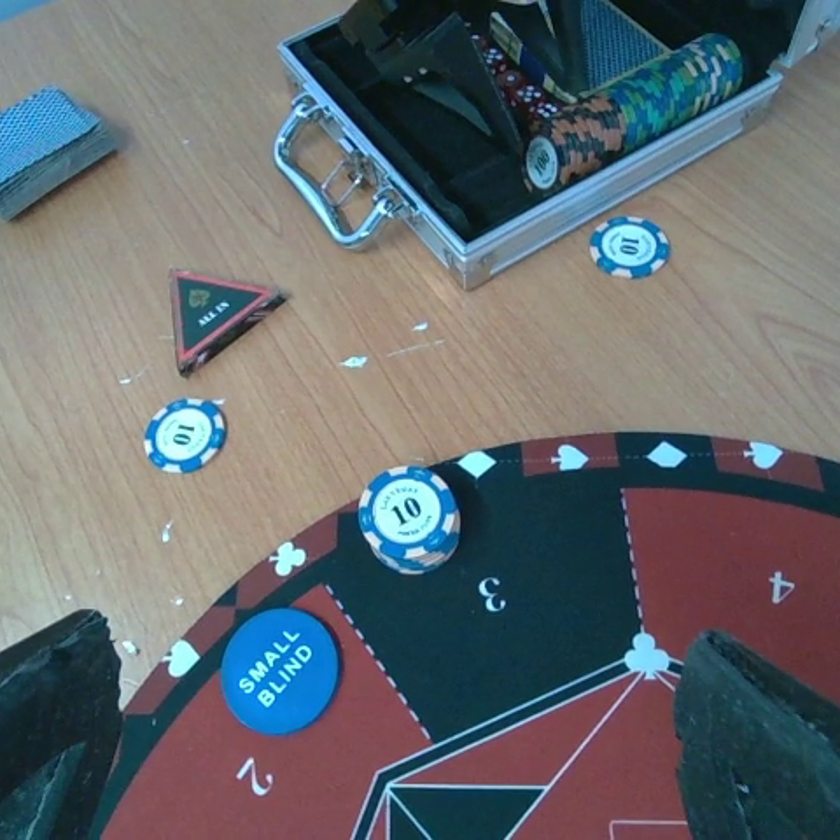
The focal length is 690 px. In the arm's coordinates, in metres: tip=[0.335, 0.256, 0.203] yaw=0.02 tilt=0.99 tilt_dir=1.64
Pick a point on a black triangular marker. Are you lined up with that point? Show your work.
Black triangular marker: pixel (216, 310)
Going straight down, the gripper lands at: (441, 741)
Error right in the picture ≈ -0.111 m
Error up in the picture ≈ 0.203 m
Picture right, in the arm's axes = (cos(yaw), sin(yaw)) = (cos(0.02), sin(0.02)) = (1.000, 0.020)
Picture up, in the arm's axes = (-sin(yaw), cos(yaw)) = (-0.020, 1.000)
Move = error right * picture right + error up * picture up = -0.111 * (1.000, 0.020) + 0.203 * (-0.020, 1.000) = (-0.115, 0.201) m
Target = tip + move = (0.335, 0.256) + (-0.115, 0.201) = (0.220, 0.457) m
Length of the move = sqrt((-0.115)^2 + 0.201^2) = 0.232 m
Lined up (within 0.02 m)? 0.232 >= 0.02, so no
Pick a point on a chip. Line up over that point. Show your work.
Chip: pixel (186, 433)
Going straight down, the gripper lands at: (441, 741)
Error right in the picture ≈ -0.120 m
Error up in the picture ≈ 0.136 m
Picture right, in the arm's axes = (cos(yaw), sin(yaw)) = (cos(0.02), sin(0.02)) = (1.000, 0.020)
Picture up, in the arm's axes = (-sin(yaw), cos(yaw)) = (-0.020, 1.000)
Move = error right * picture right + error up * picture up = -0.120 * (1.000, 0.020) + 0.136 * (-0.020, 1.000) = (-0.123, 0.134) m
Target = tip + move = (0.335, 0.256) + (-0.123, 0.134) = (0.212, 0.390) m
Length of the move = sqrt((-0.123)^2 + 0.134^2) = 0.182 m
Lined up to begin with (within 0.02 m)? 0.182 >= 0.02, so no
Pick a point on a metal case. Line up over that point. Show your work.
Metal case: pixel (473, 261)
Going straight down, the gripper lands at: (441, 741)
Error right in the picture ≈ 0.023 m
Error up in the picture ≈ 0.213 m
Picture right, in the arm's axes = (cos(yaw), sin(yaw)) = (cos(0.02), sin(0.02)) = (1.000, 0.020)
Picture up, in the arm's axes = (-sin(yaw), cos(yaw)) = (-0.020, 1.000)
Move = error right * picture right + error up * picture up = 0.023 * (1.000, 0.020) + 0.213 * (-0.020, 1.000) = (0.019, 0.213) m
Target = tip + move = (0.335, 0.256) + (0.019, 0.213) = (0.354, 0.469) m
Length of the move = sqrt(0.019^2 + 0.213^2) = 0.214 m
Lined up to begin with (within 0.02 m)? 0.214 >= 0.02, so no
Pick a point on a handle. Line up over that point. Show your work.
Handle: pixel (387, 209)
Going straight down, the gripper lands at: (441, 741)
Error right in the picture ≈ -0.019 m
Error up in the picture ≈ 0.248 m
Picture right, in the arm's axes = (cos(yaw), sin(yaw)) = (cos(0.02), sin(0.02)) = (1.000, 0.020)
Picture up, in the arm's axes = (-sin(yaw), cos(yaw)) = (-0.020, 1.000)
Move = error right * picture right + error up * picture up = -0.019 * (1.000, 0.020) + 0.248 * (-0.020, 1.000) = (-0.024, 0.248) m
Target = tip + move = (0.335, 0.256) + (-0.024, 0.248) = (0.311, 0.504) m
Length of the move = sqrt((-0.024)^2 + 0.248^2) = 0.249 m
Lined up to begin with (within 0.02 m)? 0.249 >= 0.02, so no
